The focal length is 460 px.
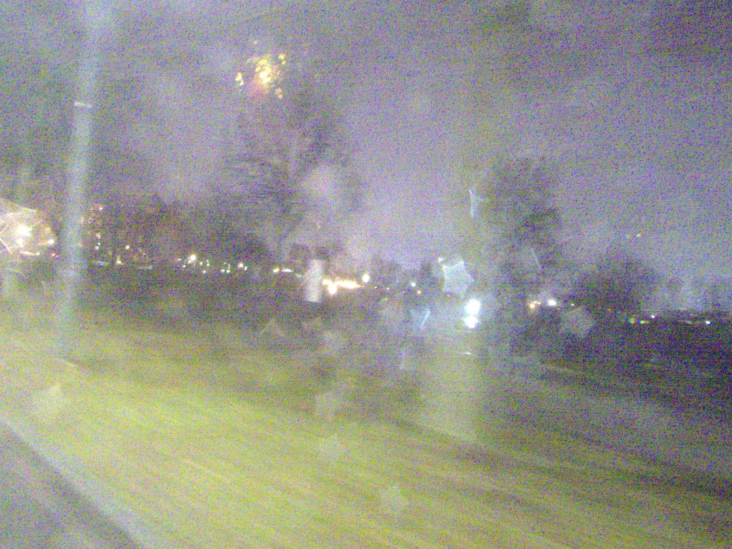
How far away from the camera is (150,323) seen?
1034 cm

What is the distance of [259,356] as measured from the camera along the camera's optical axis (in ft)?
26.7

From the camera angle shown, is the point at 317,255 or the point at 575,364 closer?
the point at 575,364

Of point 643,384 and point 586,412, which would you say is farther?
point 643,384

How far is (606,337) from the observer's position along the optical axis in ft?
71.5

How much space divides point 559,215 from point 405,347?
25005 millimetres

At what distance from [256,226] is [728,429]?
12660 mm

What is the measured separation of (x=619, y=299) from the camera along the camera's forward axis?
4143 centimetres

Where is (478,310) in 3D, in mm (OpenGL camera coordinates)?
(949, -297, -3982)

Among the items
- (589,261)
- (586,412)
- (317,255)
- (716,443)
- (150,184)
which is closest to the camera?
(716,443)

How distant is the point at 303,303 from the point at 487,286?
16.8 metres

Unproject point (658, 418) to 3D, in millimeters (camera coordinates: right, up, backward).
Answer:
(4199, -1994, -6878)

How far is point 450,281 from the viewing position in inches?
156

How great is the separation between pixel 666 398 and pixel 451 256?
6.57 meters

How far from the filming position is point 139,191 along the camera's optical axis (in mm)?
10819

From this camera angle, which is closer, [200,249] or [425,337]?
[425,337]

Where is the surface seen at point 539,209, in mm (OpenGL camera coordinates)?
(11297, 4097, -31061)

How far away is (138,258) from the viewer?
171ft

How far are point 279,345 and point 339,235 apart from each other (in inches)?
402

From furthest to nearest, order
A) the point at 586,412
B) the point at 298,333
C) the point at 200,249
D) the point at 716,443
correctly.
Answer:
1. the point at 200,249
2. the point at 298,333
3. the point at 586,412
4. the point at 716,443

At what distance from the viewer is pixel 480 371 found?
153 inches

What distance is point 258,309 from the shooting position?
1630 cm

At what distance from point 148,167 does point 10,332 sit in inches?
166
